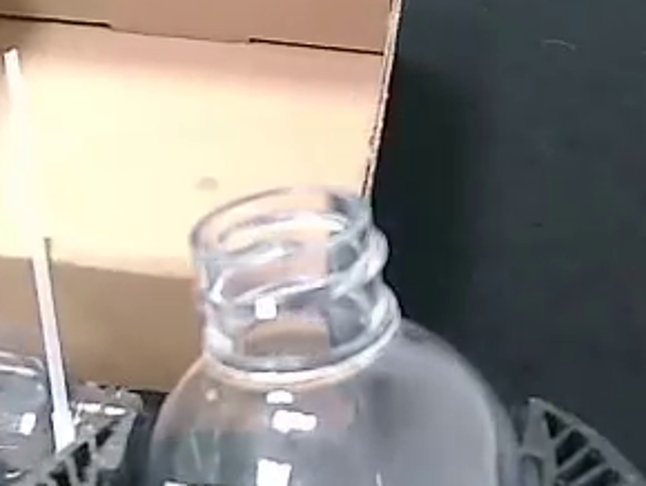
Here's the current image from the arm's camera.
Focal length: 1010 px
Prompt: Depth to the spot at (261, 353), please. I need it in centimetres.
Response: Approximately 10.7 cm.

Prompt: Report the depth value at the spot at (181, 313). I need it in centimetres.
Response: Approximately 23.8 cm.

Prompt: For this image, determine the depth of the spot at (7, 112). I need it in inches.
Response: Approximately 13.0 in.

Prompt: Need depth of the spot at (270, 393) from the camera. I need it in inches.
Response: Approximately 4.2 in.

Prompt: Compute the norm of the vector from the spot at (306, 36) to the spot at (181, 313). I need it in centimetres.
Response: Approximately 15.0 cm.

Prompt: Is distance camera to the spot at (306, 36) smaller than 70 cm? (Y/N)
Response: Y.

